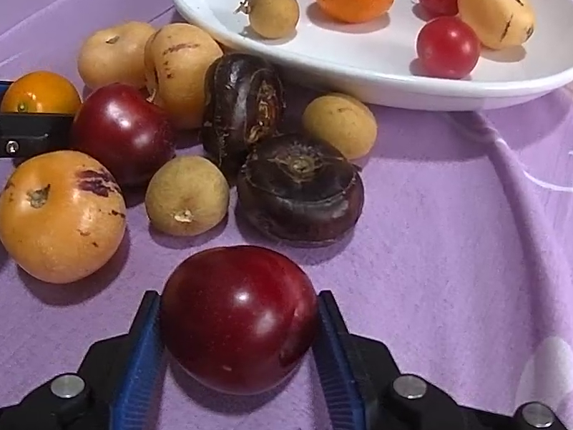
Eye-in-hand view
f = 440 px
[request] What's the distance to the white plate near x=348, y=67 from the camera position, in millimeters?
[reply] The depth is 153 millimeters.
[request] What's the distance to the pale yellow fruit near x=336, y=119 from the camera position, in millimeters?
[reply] The depth is 157 millimeters.
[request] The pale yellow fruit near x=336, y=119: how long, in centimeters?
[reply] 2.9 centimeters or so.
